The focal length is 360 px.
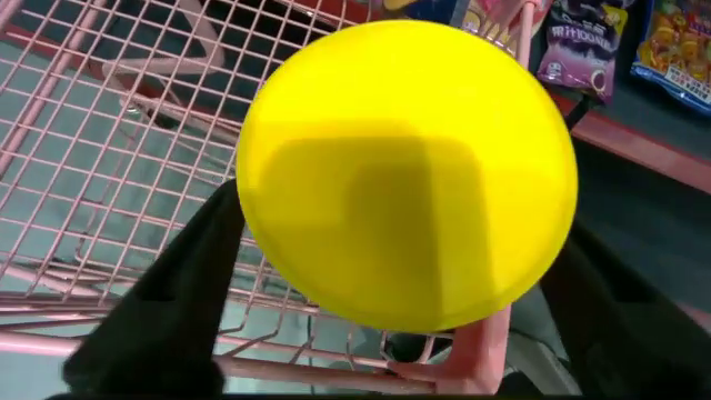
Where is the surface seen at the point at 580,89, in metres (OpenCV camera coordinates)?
(0.300, -0.159, 0.480)

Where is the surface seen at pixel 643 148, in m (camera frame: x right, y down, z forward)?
(0.409, -0.086, 0.511)

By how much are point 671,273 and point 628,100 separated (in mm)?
688

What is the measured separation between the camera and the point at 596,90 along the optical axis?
0.48 m

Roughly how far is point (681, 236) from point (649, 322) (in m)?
1.18

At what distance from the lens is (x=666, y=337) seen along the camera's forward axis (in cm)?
7.3

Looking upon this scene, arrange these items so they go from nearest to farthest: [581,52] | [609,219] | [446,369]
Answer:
[446,369] < [581,52] < [609,219]

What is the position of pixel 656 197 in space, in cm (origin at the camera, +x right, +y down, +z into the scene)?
(79.9, -3.1, 95.8)

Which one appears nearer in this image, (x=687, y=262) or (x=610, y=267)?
(x=610, y=267)

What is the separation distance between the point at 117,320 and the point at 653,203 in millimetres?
1209

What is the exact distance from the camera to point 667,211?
0.95 m

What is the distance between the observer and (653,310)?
80 mm

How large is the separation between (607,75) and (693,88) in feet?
0.39

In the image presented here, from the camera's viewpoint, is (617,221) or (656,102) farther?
(617,221)

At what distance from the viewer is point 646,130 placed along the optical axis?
49.8 centimetres

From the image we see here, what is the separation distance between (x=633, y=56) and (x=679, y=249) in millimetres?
703

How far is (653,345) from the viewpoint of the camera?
2.83 inches

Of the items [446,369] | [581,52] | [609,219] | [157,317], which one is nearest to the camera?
[157,317]

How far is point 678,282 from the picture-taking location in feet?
3.04

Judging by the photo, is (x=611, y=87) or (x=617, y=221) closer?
(x=611, y=87)

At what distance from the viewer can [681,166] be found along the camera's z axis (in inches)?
20.59

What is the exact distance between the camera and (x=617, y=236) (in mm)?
922

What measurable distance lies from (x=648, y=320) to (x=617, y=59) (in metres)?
0.58
